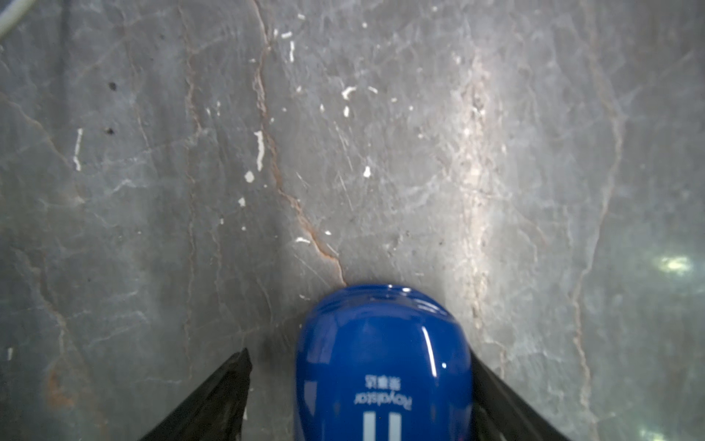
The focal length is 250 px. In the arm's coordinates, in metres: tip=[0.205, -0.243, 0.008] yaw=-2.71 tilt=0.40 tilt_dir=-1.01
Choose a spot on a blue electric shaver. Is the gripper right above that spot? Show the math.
Blue electric shaver: at (382, 363)
Going straight down, the gripper lands at: (350, 362)
Error right in the picture ~ 0.011 m
Error up in the picture ~ 0.016 m
Picture right, in the arm's axes = (cos(yaw), sin(yaw)) = (cos(-2.71), sin(-2.71)) = (-0.908, -0.418)
Picture up, in the arm's axes = (-sin(yaw), cos(yaw)) = (0.418, -0.908)
Move = error right * picture right + error up * picture up = 0.011 * (-0.908, -0.418) + 0.016 * (0.418, -0.908) = (-0.003, -0.019) m
New position = tip + move = (0.205, -0.243) + (-0.003, -0.019) = (0.202, -0.262) m
Length of the move = sqrt((-0.003)**2 + (-0.019)**2) = 0.019 m
Lined up (within 0.02 m)? 0.019 < 0.02, so yes
